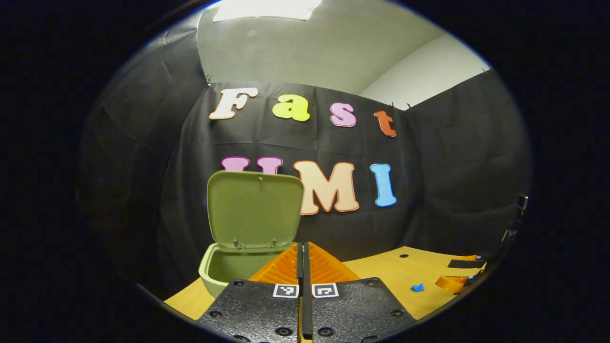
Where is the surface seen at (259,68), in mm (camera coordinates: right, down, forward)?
(-509, -1439, 1320)

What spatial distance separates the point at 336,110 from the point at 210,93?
84.6cm

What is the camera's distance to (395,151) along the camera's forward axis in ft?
2.805

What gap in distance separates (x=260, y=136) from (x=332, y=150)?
0.382 metres

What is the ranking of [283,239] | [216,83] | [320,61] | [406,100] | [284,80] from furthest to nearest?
[284,80] > [320,61] > [406,100] > [216,83] > [283,239]

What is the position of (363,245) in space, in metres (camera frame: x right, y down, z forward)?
(0.323, 0.425, 0.700)

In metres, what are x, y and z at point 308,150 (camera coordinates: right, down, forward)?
(0.027, -0.144, 0.758)

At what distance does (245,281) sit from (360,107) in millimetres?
1123

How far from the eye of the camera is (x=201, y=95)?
0.718 meters

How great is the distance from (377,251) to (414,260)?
248 mm

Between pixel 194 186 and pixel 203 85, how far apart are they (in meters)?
0.779

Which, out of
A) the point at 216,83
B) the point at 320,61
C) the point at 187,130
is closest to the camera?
the point at 187,130

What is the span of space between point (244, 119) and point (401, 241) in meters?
1.240

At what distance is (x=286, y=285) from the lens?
0.068m

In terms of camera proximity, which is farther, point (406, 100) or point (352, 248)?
point (406, 100)

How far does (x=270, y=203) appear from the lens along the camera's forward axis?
30.1 cm

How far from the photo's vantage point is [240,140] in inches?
27.34

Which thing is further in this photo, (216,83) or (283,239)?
(216,83)

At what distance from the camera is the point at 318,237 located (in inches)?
26.39

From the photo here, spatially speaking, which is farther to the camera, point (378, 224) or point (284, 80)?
point (284, 80)

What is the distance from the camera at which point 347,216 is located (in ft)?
2.353

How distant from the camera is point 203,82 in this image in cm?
68.4

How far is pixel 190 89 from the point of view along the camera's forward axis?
58.4cm
